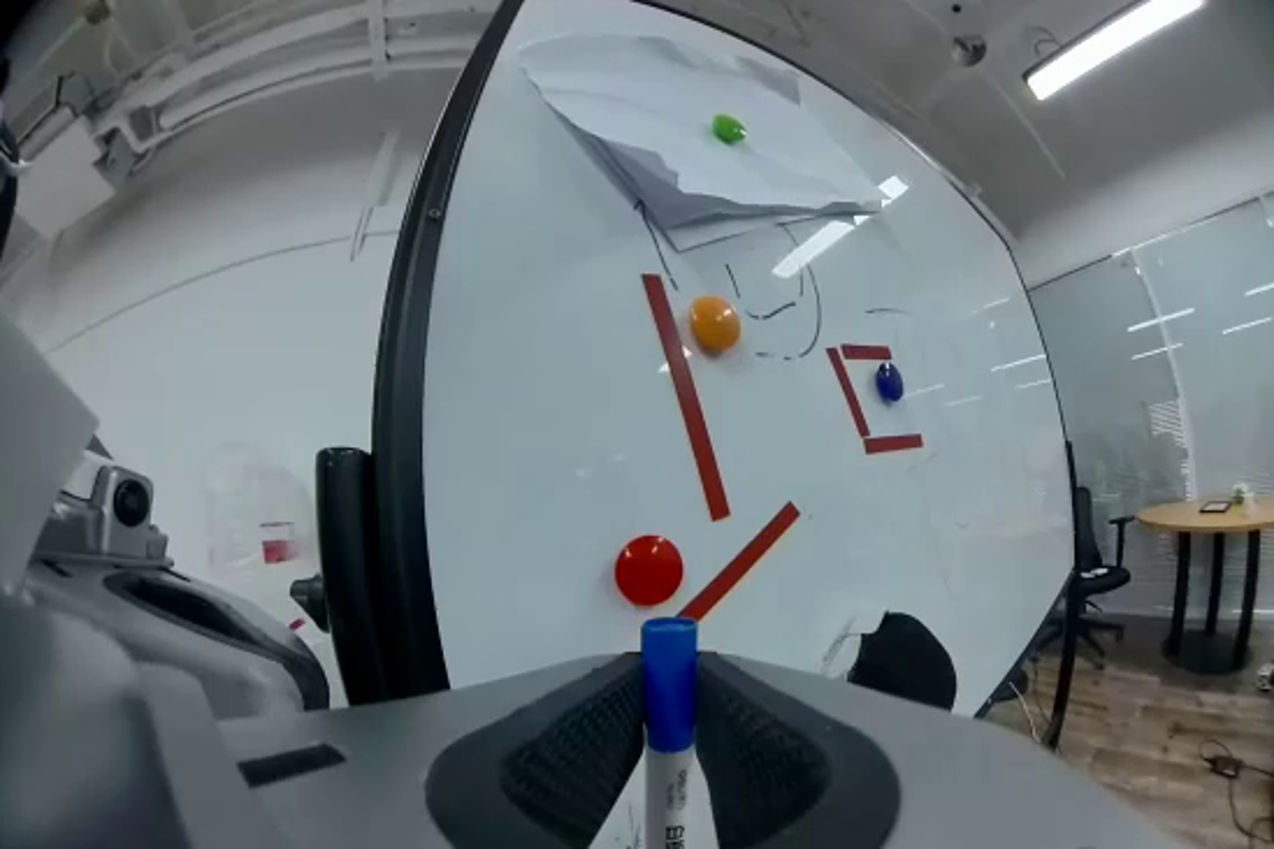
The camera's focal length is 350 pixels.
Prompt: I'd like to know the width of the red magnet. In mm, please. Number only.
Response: 30

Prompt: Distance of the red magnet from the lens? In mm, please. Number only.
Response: 144

